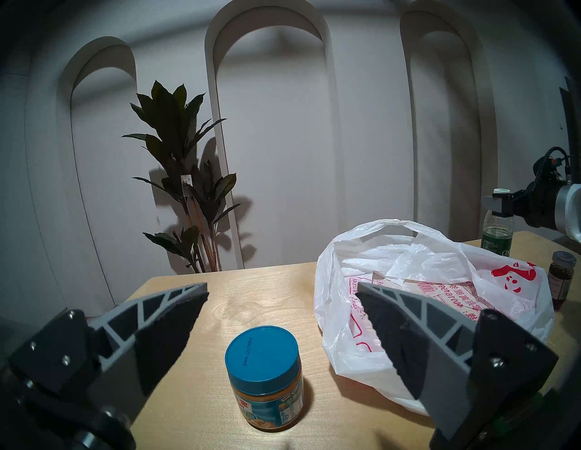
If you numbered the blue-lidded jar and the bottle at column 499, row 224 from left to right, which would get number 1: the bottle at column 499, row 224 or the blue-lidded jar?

the blue-lidded jar

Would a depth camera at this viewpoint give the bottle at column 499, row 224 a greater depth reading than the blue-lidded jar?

yes

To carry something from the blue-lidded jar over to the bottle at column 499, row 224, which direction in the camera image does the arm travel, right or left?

right

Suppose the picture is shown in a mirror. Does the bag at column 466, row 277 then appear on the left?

yes

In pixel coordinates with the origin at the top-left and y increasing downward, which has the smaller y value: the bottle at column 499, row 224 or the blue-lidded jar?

the bottle

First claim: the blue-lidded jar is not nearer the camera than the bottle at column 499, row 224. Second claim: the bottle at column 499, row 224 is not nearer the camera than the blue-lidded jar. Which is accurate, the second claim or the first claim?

the second claim

